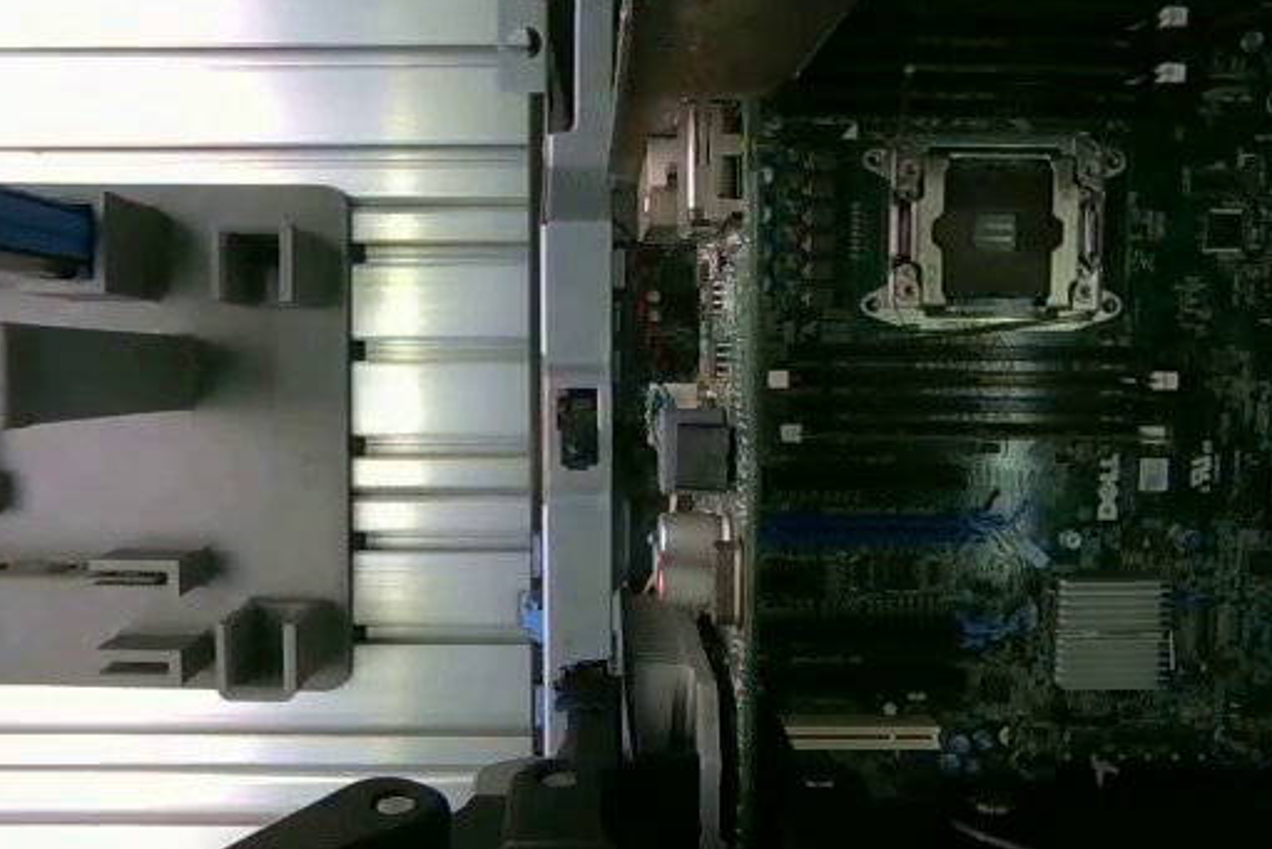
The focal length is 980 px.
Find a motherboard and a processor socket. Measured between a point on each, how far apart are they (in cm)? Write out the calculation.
Motherboard: at (1024, 322), depth ~ 38.2 cm
Processor socket: at (996, 217), depth ~ 37.9 cm
Offset across the image ~ 4.2 cm
Depth offset = 38.2 - 37.9 = 0.3 cm
Total distance = sqrt(offset across the image**2 + depth offset**2) = sqrt(4.2**2 + 0.3**2) = 4.2 cm
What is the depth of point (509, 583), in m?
0.409
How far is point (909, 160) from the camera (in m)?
0.374
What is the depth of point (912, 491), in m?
0.387
